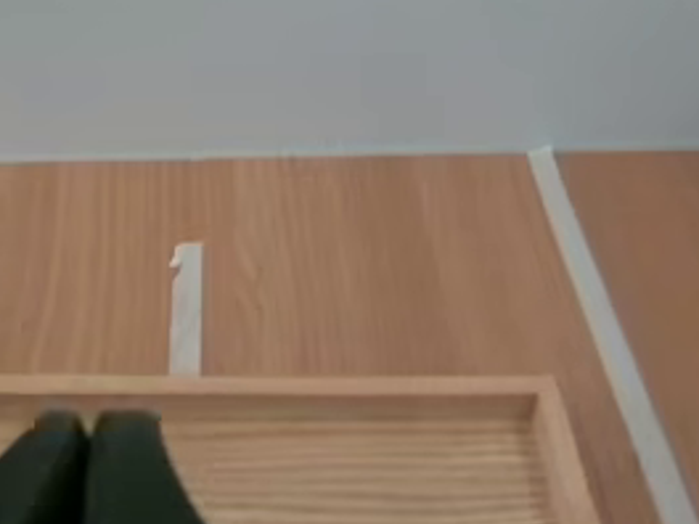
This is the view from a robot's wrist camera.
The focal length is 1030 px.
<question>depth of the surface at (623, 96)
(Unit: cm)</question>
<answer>Approximately 48.5 centimetres.</answer>
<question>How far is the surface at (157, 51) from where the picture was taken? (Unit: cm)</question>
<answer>44.1 centimetres.</answer>
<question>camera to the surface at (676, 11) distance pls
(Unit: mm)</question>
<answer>It's roughly 457 millimetres from the lens.</answer>
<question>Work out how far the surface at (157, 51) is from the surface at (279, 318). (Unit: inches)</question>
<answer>Approximately 5.2 inches.</answer>
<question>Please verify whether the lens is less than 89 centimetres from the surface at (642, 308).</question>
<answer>Yes.</answer>
